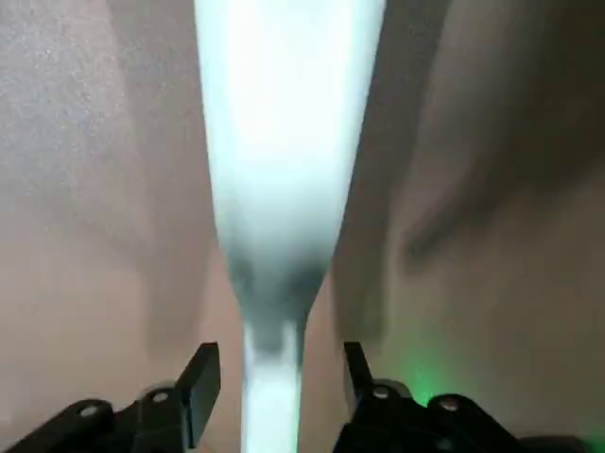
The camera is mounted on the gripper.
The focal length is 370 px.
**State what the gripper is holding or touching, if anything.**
The gripper doesn't appear to be holding or touching anything, as its jaws are open.

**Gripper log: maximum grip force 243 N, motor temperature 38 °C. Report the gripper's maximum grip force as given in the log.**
The gripper's maximum grip force is 243 N.

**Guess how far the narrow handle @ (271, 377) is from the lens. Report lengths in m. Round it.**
0.14 m

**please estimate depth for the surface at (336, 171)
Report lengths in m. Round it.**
0.10 m

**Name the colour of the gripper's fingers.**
The gripper's fingers are black.

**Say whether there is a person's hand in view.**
No, there is no person's hand in view.

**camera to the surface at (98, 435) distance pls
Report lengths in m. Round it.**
0.10 m

